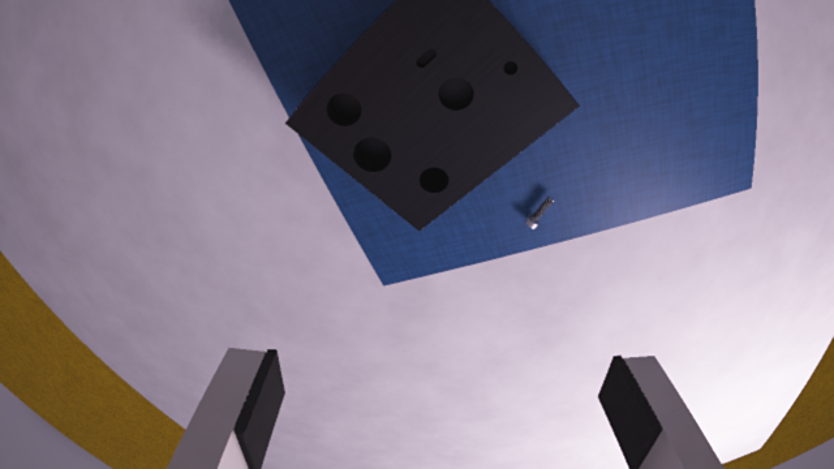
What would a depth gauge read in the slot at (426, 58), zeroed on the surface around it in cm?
0.7 centimetres

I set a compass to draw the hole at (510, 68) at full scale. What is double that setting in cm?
0.7 centimetres

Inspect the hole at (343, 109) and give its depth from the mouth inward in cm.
1.4 centimetres

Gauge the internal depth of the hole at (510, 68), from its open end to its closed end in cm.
1.0 centimetres

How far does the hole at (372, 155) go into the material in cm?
1.4 centimetres

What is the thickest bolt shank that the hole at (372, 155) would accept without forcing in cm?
1.9 centimetres

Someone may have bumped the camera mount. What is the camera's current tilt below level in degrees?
52°

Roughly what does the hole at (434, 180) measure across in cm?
1.5 centimetres

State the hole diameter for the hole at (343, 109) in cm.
1.7 centimetres

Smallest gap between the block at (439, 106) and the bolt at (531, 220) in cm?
5.3 centimetres

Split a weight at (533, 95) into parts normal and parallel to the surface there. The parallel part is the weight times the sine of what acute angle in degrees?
0°

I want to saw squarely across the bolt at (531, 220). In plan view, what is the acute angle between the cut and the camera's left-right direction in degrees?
25°

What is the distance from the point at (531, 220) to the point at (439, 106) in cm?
10.9 centimetres

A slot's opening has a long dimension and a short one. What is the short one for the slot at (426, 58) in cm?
0.5 centimetres

